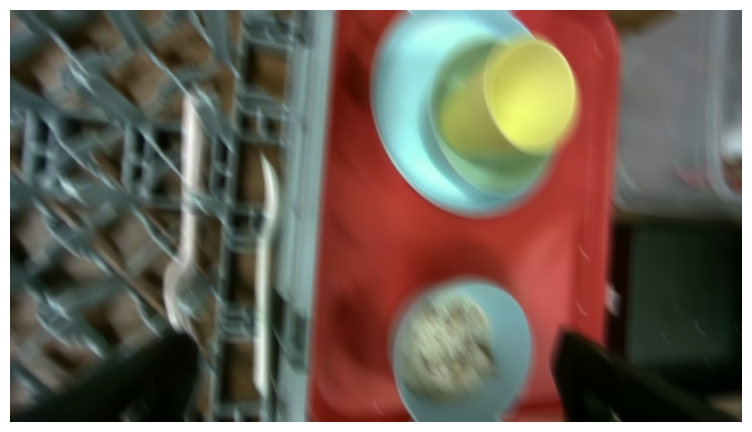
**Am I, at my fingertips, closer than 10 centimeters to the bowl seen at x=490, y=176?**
nope

